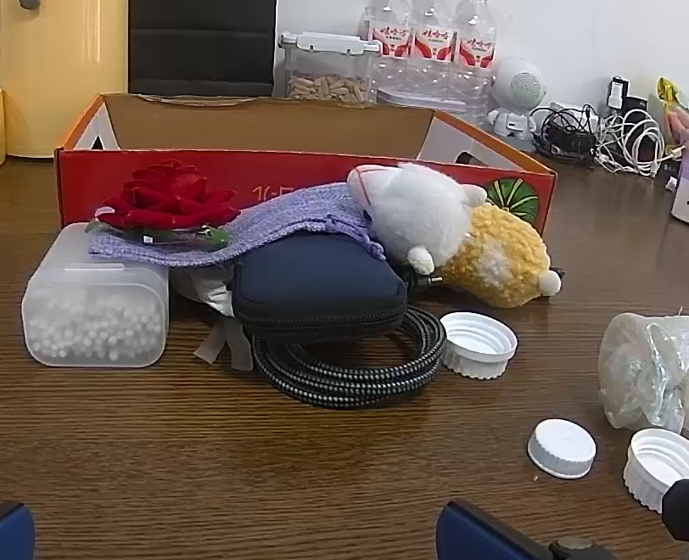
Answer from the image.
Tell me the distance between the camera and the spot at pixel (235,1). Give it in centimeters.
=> 68.7
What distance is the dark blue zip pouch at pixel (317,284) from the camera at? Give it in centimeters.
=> 25.6
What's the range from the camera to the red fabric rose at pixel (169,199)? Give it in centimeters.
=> 27.3
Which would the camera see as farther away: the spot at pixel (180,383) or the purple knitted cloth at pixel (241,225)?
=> purple knitted cloth at pixel (241,225)
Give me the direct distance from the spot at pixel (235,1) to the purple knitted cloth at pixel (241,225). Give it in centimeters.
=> 48.7
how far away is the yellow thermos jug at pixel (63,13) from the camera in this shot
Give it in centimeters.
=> 52.5
